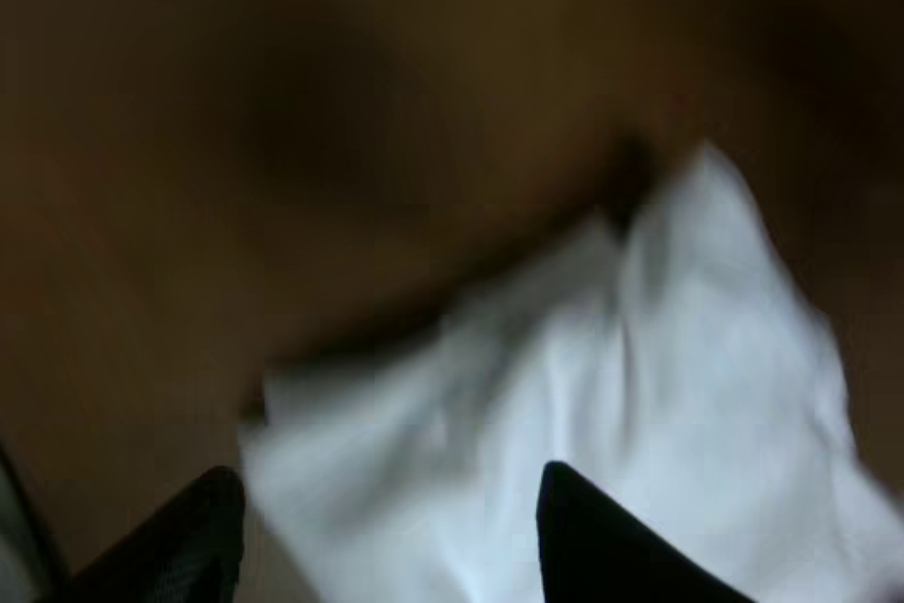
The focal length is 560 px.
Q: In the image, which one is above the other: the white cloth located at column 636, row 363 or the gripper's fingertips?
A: the white cloth located at column 636, row 363
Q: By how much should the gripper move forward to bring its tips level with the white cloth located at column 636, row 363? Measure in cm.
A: 12.9 cm
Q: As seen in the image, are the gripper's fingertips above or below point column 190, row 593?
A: above
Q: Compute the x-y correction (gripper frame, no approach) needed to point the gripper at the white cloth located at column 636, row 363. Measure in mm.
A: 110 mm right / 58 mm down
